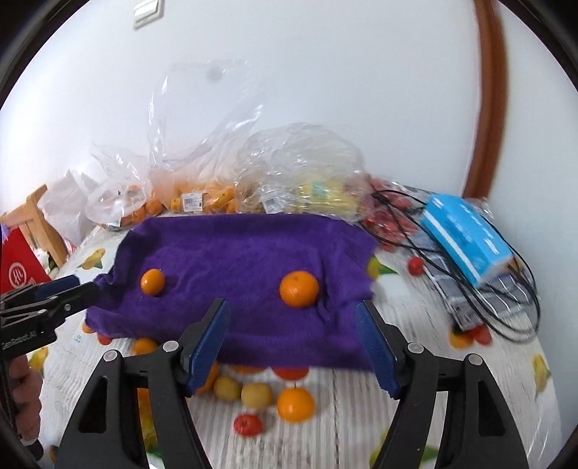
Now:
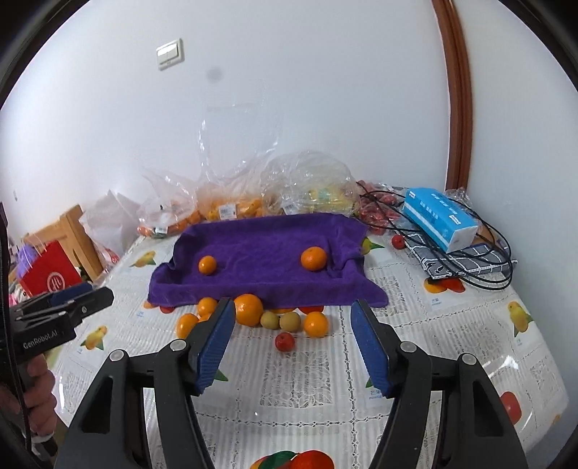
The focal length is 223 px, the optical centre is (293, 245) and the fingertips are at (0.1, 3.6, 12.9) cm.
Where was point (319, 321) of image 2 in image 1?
[299, 404]
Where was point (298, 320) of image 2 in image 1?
[269, 394]
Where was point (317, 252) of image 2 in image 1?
[305, 282]
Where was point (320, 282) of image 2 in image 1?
[306, 328]
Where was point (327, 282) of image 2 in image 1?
[316, 331]
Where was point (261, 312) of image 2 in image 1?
[217, 374]
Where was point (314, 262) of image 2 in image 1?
[300, 296]
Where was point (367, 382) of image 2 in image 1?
out of view
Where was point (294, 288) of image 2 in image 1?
[269, 333]
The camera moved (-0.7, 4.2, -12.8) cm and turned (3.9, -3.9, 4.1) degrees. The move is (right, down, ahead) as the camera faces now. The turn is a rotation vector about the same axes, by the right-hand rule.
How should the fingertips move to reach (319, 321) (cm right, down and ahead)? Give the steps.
In image 1: (299, 404)
Lens distortion: too large to triangulate
Depth by eye ≈ 25.9 cm
Right of the camera ≈ 3.1 cm
Down from the camera ≈ 9.3 cm
From the fingertips = (right, down, depth) − fingertips = (3.1, 9.3, 25.9) − (0.1, 3.6, 12.9) = (3.0, 5.7, 13.0) cm
If I closed now, would that point be between the fingertips? no
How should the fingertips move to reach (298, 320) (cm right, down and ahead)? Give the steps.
In image 1: (269, 394)
Lens distortion: too large to triangulate
Depth by eye ≈ 27.4 cm
Right of the camera ≈ 0.7 cm
Down from the camera ≈ 9.7 cm
From the fingertips = (right, down, depth) − fingertips = (0.7, 9.7, 27.4) − (0.1, 3.6, 12.9) = (0.6, 6.1, 14.5) cm
If I closed now, would that point be between the fingertips? no
